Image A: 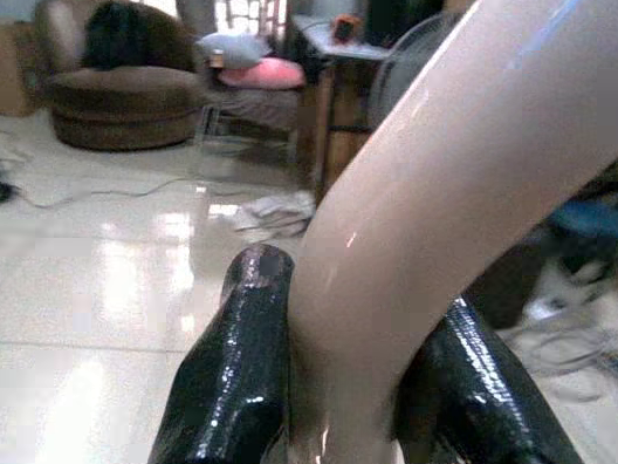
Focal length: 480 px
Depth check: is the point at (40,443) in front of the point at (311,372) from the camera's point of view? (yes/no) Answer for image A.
no
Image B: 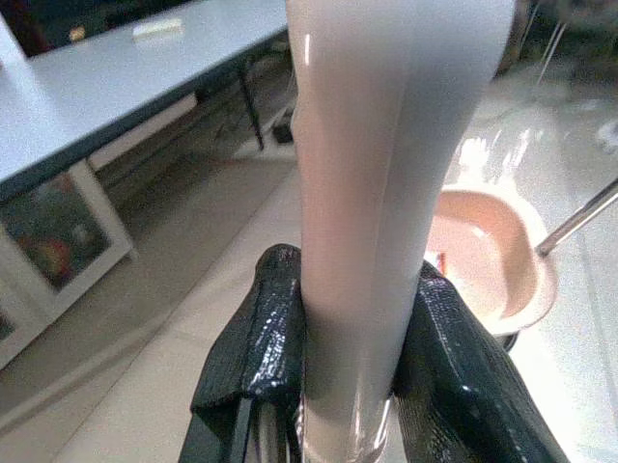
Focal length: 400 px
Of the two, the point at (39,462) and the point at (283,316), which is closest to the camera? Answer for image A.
That's the point at (283,316).
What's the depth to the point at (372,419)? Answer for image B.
Close to 0.087 metres.
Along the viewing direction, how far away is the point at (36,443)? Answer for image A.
I'd estimate 0.858 metres.
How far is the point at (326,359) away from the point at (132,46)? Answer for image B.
Approximately 0.985 metres.
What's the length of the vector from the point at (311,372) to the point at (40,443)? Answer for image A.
My estimate is 1.002 metres.
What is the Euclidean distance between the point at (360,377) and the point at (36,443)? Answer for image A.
Around 1.009 metres.
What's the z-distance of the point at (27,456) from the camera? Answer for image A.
Its depth is about 0.839 metres.
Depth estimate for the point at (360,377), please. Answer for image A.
The depth is 0.068 metres.
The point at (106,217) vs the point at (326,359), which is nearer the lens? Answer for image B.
The point at (326,359).
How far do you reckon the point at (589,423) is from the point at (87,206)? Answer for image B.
About 1.307 metres apart.
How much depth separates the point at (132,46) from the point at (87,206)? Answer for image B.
0.285 metres farther.
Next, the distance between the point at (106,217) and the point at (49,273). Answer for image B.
approx 0.219 metres
